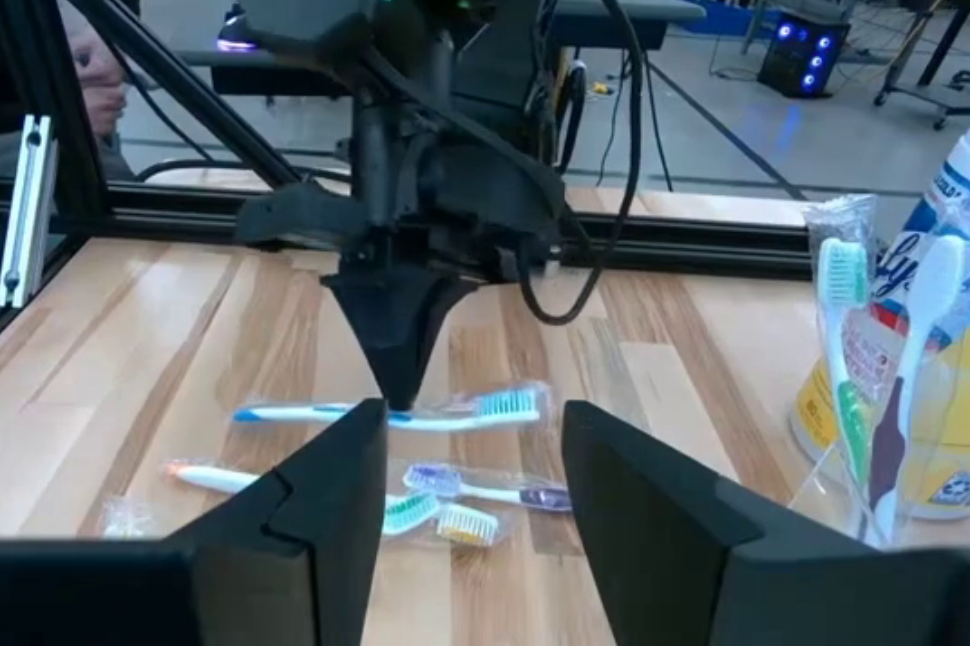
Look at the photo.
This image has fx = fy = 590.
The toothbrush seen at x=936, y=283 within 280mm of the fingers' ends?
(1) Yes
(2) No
(1)
